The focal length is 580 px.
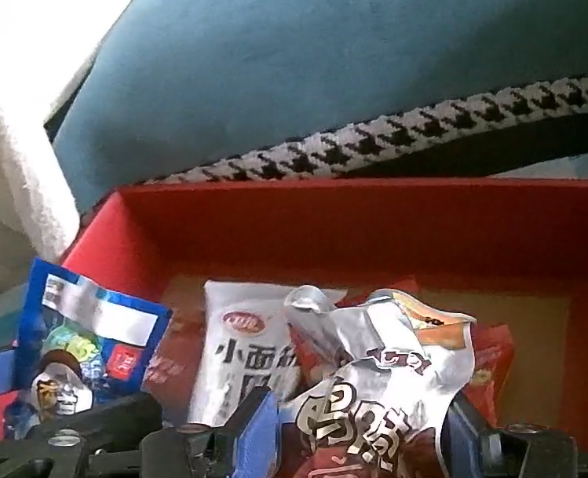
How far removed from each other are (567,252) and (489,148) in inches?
3.20

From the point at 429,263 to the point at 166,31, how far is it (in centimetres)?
19.2

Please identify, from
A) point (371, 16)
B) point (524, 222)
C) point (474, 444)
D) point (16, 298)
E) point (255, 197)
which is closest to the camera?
point (474, 444)

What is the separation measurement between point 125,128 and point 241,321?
0.13 m

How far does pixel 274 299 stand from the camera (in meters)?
0.29

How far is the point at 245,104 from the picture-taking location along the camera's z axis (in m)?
0.30

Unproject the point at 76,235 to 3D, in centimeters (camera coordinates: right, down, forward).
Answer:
(-13.2, -0.3, 33.8)

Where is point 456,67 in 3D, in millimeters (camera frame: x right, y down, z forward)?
(83, -90, 287)

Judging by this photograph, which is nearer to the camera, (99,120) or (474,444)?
(474,444)

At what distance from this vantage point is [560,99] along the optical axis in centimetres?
29.7

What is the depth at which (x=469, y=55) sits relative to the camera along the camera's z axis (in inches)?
11.18

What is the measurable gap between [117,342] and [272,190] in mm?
131

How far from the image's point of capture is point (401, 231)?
28.9cm

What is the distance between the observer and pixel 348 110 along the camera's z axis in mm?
298

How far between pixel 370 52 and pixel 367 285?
0.12 meters

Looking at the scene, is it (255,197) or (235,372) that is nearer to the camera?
(235,372)

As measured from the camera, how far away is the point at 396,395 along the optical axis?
0.13m

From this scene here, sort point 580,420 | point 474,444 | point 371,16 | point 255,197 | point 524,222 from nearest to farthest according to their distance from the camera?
point 474,444
point 580,420
point 524,222
point 371,16
point 255,197

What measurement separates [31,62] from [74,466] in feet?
0.97

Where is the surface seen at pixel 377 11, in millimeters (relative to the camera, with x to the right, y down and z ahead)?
(40, -116, 280)

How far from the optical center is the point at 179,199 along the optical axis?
1.103ft

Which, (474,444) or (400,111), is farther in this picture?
(400,111)

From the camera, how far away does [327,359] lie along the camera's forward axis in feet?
0.49
